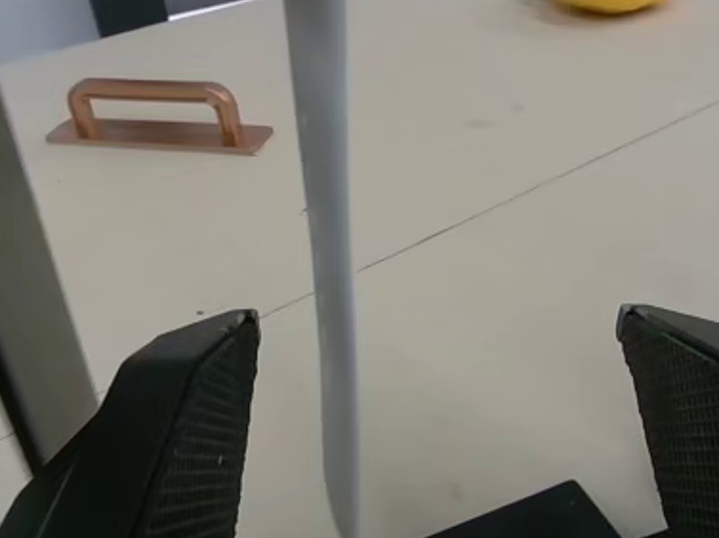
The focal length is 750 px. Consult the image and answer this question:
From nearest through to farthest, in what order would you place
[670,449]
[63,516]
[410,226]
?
[63,516]
[670,449]
[410,226]

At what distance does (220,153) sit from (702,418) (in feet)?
1.174

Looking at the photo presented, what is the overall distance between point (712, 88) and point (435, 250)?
0.224 meters

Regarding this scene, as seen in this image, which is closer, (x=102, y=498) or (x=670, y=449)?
(x=102, y=498)

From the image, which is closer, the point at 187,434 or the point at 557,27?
the point at 187,434

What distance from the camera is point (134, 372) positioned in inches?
2.88

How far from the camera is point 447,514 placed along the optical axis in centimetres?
20.7

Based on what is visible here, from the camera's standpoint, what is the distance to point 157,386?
0.071 m

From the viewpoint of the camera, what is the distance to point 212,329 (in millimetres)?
87

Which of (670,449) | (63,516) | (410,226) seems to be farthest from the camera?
(410,226)

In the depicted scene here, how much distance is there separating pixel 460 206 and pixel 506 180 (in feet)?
0.106

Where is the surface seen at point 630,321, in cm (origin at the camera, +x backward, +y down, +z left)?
(-9.9, 0.7, -3.6)

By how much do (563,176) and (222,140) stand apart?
7.20 inches

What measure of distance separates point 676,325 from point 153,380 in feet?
0.191

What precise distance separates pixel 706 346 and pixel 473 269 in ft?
0.733

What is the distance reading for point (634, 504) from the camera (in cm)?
20.4

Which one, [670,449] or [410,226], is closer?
[670,449]

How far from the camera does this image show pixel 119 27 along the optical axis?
0.746m

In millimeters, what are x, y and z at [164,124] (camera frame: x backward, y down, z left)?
(-436, -82, 111)

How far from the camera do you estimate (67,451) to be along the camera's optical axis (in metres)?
0.065

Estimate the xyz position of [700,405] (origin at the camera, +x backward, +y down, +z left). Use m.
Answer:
(-0.076, 0.014, -0.035)

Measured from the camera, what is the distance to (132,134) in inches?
16.94

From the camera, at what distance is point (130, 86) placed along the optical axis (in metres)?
0.418
